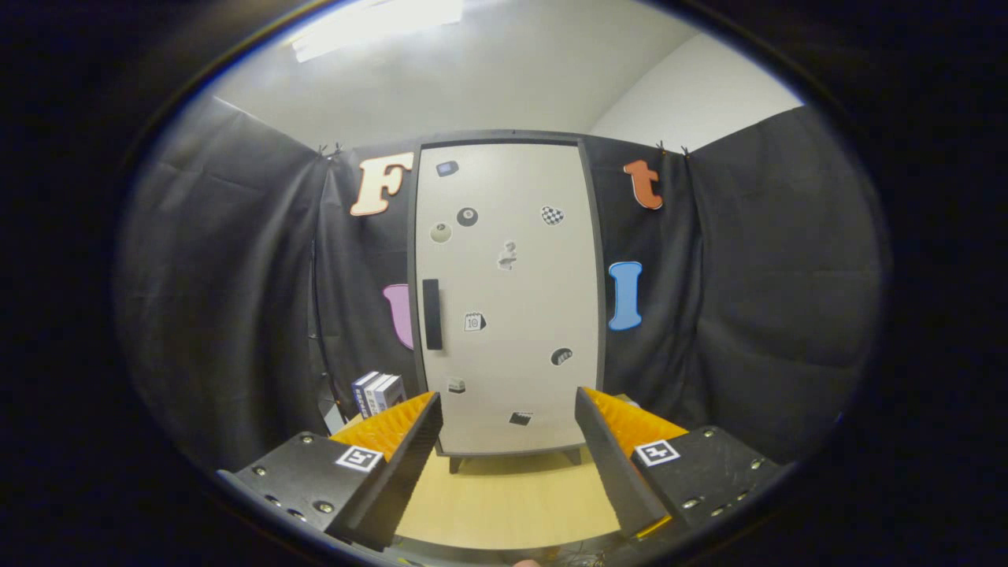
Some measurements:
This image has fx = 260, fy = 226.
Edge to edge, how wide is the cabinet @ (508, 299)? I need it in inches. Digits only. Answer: 14.6
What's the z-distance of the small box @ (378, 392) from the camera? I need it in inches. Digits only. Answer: 25.8
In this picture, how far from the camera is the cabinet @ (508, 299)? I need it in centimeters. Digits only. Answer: 50.2
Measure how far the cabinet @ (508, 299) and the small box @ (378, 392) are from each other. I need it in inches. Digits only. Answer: 21.1
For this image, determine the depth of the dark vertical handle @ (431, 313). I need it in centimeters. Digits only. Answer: 47.6
